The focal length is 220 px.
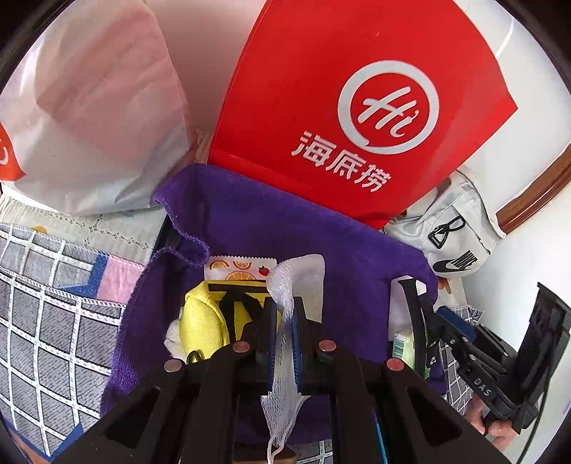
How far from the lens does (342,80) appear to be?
11.1 cm

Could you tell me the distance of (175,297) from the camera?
0.138 meters

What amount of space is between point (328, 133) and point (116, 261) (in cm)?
19.7

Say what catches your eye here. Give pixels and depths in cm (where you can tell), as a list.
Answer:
- red paper bag (357,106): 12.7 cm
- purple towel (249,228): 20.2 cm
- white plastic bag (89,106)
- white mesh pouch (299,275)
- fruit-print sachet (239,266): 18.2 cm
- yellow pouch (199,325): 11.2 cm

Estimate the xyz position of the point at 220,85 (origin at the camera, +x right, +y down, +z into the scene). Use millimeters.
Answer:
(-67, -177, 184)

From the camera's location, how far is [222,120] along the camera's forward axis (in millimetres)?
147

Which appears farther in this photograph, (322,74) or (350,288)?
(350,288)

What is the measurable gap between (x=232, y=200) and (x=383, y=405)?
0.186 metres

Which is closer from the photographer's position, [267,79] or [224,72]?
[267,79]

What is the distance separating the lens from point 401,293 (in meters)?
0.226

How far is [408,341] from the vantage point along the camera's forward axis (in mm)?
182

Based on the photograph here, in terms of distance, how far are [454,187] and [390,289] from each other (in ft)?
0.527

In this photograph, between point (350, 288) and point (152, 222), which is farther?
point (350, 288)

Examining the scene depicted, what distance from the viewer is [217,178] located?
17.8cm

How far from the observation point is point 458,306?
0.363 meters

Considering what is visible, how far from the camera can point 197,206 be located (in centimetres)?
17.0

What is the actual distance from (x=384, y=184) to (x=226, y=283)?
0.171 metres

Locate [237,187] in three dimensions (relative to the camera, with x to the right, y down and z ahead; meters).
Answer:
(-0.039, -0.053, 0.187)
